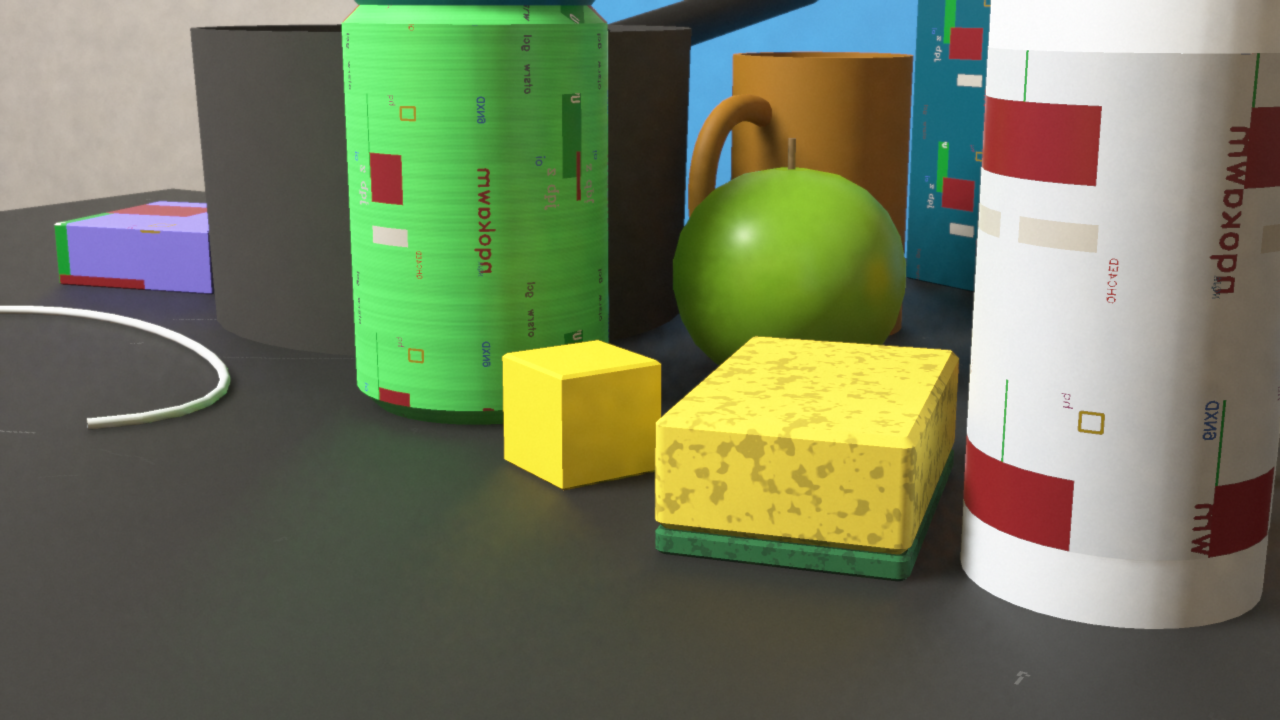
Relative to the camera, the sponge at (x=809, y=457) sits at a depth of 331 mm.
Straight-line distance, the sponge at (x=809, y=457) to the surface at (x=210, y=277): 396 mm.
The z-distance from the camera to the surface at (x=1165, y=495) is 301 mm.
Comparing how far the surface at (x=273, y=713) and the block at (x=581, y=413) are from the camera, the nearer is the surface at (x=273, y=713).
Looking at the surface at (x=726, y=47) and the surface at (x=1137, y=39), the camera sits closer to the surface at (x=1137, y=39).
